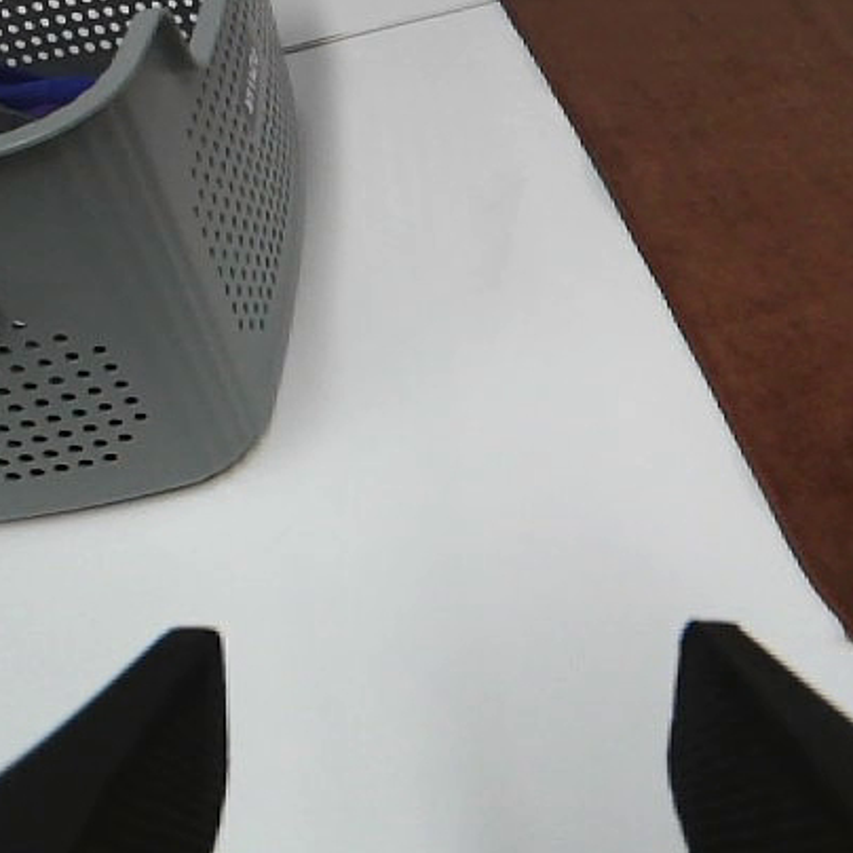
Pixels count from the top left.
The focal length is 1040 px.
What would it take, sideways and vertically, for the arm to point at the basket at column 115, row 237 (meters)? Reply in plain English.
0.109 meters left and 0.005 meters up, then it's aligned.
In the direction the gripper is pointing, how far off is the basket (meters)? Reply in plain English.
Around 0.255 meters forward.
